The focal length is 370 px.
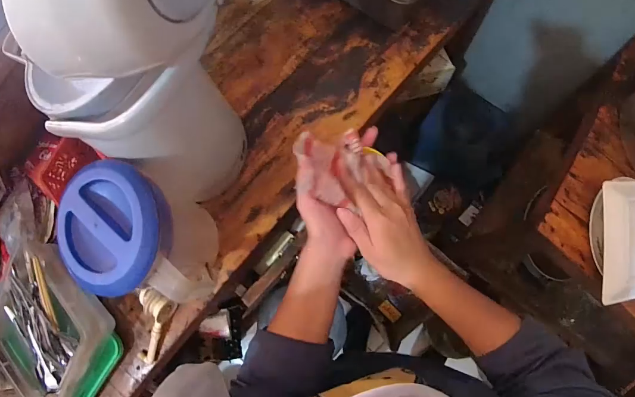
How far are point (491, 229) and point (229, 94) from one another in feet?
2.537

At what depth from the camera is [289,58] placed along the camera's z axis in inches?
22.87

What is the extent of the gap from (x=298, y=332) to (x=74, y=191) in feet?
0.923

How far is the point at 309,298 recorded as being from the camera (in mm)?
398

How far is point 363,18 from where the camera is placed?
58.4 centimetres

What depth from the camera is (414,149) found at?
1400 mm

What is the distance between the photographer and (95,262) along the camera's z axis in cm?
30.4

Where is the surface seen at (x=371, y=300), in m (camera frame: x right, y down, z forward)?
(0.186, 0.372, 1.280)

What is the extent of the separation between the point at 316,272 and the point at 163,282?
0.539 feet

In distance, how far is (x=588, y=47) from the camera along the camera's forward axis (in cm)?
64.2

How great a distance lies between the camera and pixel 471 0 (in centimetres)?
58.4

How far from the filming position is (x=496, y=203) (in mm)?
996

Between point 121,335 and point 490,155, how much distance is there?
119.2cm

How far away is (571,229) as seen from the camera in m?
0.487

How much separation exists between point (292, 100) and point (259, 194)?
0.160 meters

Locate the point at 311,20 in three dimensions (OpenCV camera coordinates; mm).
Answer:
(-17, -313, 595)

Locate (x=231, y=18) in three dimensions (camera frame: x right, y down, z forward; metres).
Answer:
(-0.168, -0.324, 0.606)
